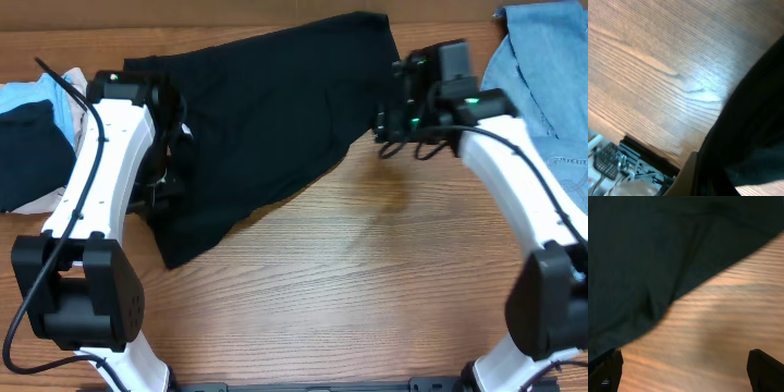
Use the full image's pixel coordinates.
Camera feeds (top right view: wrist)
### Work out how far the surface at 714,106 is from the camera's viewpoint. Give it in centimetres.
24.6 centimetres.

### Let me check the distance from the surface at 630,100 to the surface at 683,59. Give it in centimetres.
14.0 centimetres.

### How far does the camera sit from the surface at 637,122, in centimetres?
34.2 centimetres.

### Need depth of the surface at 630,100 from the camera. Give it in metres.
0.319 metres.

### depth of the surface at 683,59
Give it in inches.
9.0 inches.

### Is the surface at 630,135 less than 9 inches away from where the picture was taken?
Nope.

